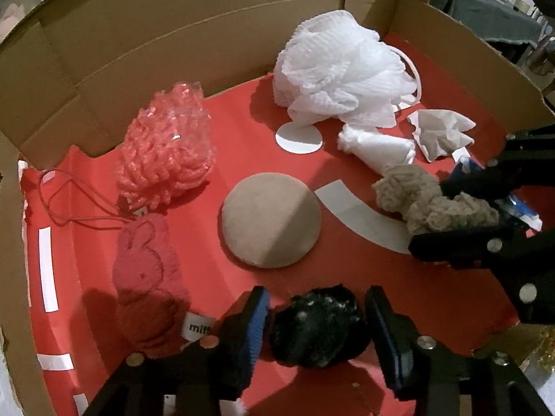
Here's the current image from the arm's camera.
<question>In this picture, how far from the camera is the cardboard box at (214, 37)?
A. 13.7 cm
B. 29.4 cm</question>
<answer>A</answer>
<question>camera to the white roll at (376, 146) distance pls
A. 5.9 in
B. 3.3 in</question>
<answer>A</answer>
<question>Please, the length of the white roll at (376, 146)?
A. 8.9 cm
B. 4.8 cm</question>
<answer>B</answer>
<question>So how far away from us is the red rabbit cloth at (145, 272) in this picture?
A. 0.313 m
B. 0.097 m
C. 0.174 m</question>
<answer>B</answer>
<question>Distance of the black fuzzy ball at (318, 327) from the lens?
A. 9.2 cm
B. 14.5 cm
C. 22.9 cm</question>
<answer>A</answer>
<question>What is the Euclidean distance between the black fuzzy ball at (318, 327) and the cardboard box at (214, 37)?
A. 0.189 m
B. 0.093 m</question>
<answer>A</answer>
